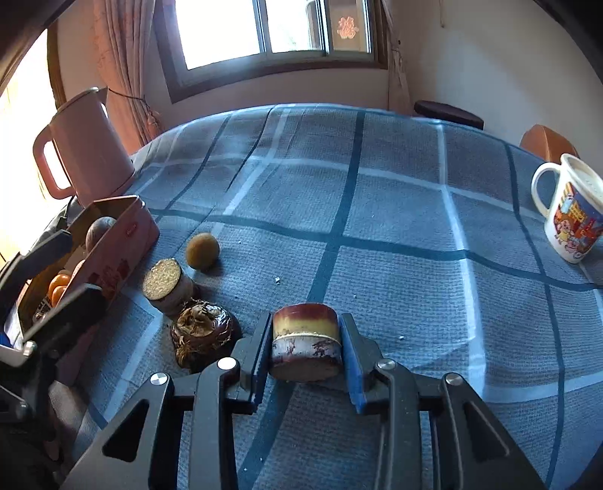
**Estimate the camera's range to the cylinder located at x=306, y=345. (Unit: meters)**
0.092

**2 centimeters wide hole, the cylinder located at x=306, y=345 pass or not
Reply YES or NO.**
NO

